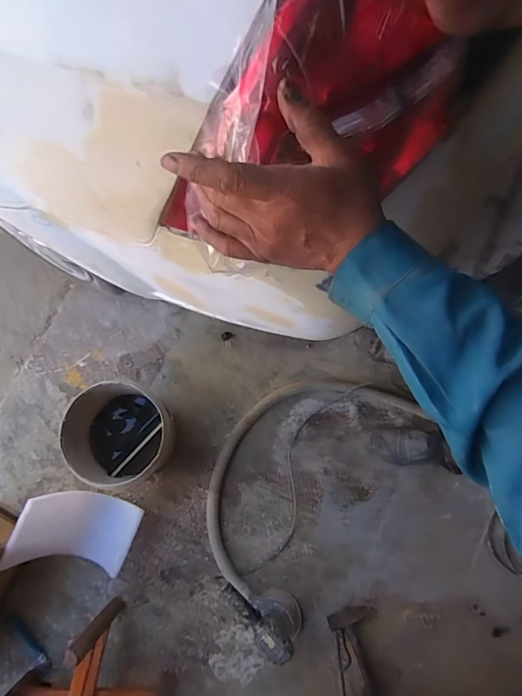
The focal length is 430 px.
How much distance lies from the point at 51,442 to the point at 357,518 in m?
0.944

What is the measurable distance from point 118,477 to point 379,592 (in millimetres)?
804

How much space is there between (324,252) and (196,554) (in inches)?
43.92

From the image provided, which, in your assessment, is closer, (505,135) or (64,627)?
(505,135)

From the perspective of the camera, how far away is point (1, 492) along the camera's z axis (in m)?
1.243

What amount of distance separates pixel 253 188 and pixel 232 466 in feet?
3.508

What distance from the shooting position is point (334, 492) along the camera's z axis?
1266 millimetres

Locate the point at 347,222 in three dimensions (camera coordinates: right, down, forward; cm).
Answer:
(6.9, -10.1, 35.0)

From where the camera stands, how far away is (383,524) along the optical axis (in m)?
1.252

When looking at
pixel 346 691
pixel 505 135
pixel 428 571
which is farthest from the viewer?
pixel 428 571

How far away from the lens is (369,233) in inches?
14.06

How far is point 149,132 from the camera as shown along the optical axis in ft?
1.417

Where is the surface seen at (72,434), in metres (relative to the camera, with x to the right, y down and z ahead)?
(-0.475, 0.219, 1.068)

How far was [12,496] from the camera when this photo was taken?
1240 mm

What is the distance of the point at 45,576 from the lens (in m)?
1.191

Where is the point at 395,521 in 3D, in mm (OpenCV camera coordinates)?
(397, 515, 1256)

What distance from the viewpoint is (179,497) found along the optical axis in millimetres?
1248

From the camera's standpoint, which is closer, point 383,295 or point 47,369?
point 383,295

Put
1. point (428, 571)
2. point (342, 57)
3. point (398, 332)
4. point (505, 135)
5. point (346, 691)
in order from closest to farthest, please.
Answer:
point (398, 332)
point (342, 57)
point (505, 135)
point (346, 691)
point (428, 571)

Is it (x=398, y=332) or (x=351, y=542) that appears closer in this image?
(x=398, y=332)

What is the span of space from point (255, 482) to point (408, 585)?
0.528m

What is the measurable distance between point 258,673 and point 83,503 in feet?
2.188

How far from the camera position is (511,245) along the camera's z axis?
1.440 metres
